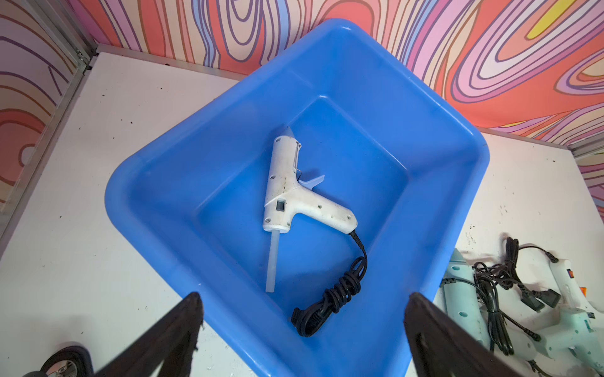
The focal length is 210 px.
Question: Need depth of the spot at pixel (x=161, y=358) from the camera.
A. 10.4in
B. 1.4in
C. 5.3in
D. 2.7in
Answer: D

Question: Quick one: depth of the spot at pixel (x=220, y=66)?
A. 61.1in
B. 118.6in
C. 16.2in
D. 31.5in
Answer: C

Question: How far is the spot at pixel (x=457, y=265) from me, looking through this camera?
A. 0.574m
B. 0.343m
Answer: B

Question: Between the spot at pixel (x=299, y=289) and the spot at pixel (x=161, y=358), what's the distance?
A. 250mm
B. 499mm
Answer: A

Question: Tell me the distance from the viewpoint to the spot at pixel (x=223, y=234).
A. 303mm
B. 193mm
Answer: A

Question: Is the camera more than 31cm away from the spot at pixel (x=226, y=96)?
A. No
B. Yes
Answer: A

